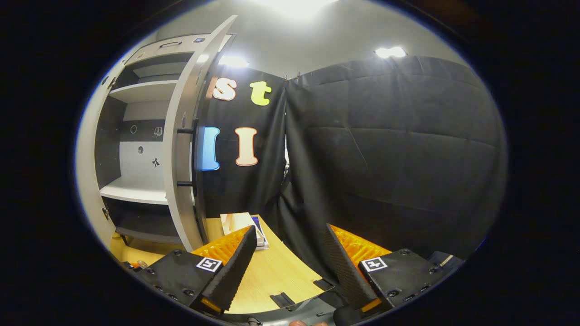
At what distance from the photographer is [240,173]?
1.006m

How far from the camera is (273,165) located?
1.159 metres

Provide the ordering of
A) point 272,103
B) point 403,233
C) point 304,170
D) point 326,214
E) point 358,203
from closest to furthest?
point 403,233
point 358,203
point 326,214
point 304,170
point 272,103

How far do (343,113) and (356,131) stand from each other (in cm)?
15.5

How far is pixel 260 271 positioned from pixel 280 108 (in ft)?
4.349

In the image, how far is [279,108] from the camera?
119.4cm

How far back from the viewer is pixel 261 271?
0.442m

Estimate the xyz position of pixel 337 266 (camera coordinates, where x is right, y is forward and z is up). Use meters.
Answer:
(0.037, 0.086, -0.092)

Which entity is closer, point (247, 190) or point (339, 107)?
point (339, 107)

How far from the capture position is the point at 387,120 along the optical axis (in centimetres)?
54.7

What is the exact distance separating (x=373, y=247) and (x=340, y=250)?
0.093 ft

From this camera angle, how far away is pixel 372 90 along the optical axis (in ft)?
1.948

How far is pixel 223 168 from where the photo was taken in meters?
0.909

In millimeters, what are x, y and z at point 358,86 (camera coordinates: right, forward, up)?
(392, 655, 532)

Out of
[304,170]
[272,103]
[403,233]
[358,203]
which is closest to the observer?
[403,233]

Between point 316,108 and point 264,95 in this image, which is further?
point 264,95

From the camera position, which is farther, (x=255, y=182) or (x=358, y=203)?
(x=255, y=182)

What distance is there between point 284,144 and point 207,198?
776 millimetres

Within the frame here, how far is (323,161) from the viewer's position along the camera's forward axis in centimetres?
85.7

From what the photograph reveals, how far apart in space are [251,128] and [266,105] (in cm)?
30.0

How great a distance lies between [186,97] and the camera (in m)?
0.170

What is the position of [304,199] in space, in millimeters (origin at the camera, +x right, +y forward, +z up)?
(87, 951, -253)

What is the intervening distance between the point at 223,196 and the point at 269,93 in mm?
1049
